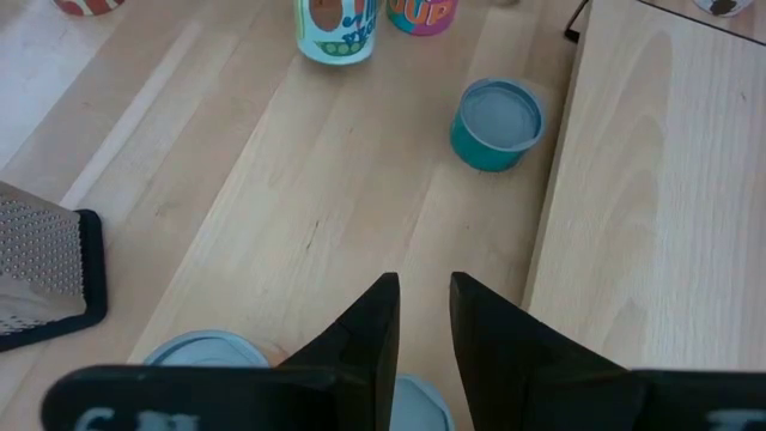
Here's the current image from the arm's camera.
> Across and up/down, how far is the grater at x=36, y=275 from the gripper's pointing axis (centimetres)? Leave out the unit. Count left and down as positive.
[19.3, 4.1]
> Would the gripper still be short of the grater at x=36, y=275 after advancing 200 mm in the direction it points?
no
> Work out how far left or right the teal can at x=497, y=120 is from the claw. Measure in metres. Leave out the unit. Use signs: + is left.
-0.072
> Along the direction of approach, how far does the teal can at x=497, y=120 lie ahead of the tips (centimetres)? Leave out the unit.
19.9
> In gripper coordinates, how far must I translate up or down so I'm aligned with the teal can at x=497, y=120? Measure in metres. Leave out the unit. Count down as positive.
-0.027
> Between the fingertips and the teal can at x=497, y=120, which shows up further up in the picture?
the teal can at x=497, y=120
